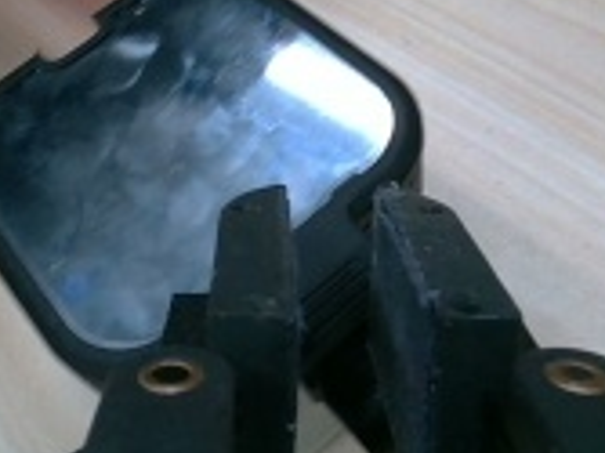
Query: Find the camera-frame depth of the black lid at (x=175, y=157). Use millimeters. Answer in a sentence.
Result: It's roughly 141 mm from the lens.
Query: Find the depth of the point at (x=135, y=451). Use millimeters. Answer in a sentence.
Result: It's roughly 60 mm from the lens.
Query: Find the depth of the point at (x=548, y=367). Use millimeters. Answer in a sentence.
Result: It's roughly 73 mm from the lens.
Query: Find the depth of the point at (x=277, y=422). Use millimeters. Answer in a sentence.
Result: It's roughly 77 mm from the lens.
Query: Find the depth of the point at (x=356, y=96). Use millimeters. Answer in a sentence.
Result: It's roughly 143 mm from the lens.
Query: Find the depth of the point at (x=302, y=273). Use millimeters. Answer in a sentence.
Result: It's roughly 110 mm from the lens.
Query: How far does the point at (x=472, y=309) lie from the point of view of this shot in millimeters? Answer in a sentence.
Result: The camera is 76 mm from the point at (x=472, y=309).
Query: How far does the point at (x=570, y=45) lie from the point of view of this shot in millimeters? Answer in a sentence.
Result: I'd estimate 245 mm.
